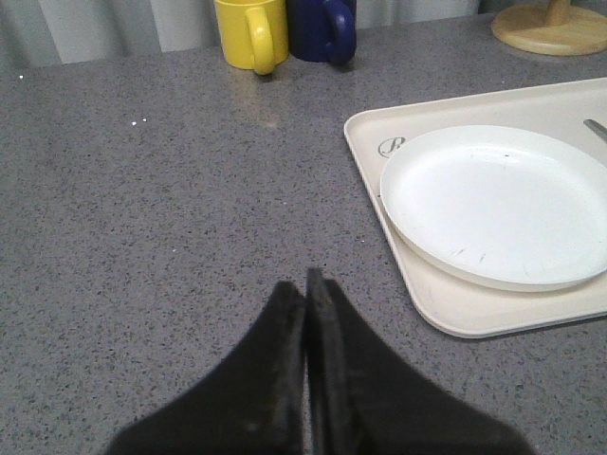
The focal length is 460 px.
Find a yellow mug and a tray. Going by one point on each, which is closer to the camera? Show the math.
Yellow mug: at (253, 33), depth ≈ 52.5 cm
Tray: at (462, 308), depth ≈ 31.1 cm
Compare the depths: 31.1 < 52.5
Closer: tray
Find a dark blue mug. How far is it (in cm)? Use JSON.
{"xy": [321, 24], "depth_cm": 55.9}
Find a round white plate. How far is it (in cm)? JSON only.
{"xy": [498, 204], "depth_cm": 37.9}
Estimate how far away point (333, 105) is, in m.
0.515
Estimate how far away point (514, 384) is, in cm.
27.2
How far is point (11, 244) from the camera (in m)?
0.383
